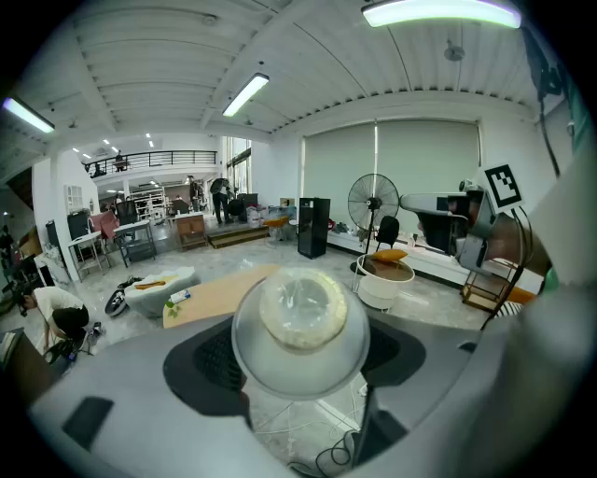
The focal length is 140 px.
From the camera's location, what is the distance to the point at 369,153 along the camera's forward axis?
7.569 ft

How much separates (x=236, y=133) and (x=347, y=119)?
2.786 meters

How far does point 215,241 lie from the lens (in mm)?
3154

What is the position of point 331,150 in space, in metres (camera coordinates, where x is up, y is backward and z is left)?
(2.031, -2.839, -0.777)

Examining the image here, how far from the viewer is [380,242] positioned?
2.343m

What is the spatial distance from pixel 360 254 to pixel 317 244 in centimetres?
94.1

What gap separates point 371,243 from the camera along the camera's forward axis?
2.533 meters

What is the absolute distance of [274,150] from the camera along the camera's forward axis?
3817mm

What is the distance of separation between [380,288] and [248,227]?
365.0 cm

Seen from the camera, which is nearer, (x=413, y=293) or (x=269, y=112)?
(x=413, y=293)

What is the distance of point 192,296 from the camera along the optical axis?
0.871 m

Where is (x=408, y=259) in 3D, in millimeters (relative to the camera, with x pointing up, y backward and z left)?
(-324, -2069, -1917)

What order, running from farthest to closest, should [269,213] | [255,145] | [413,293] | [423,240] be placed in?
1. [255,145]
2. [269,213]
3. [423,240]
4. [413,293]

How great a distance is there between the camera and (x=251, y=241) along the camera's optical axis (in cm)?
353.2

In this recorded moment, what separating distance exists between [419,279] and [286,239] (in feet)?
9.812

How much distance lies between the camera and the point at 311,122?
2.669m

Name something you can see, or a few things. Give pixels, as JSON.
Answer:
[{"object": "container", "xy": [300, 326]}]

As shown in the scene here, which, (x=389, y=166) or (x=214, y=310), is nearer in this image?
(x=214, y=310)
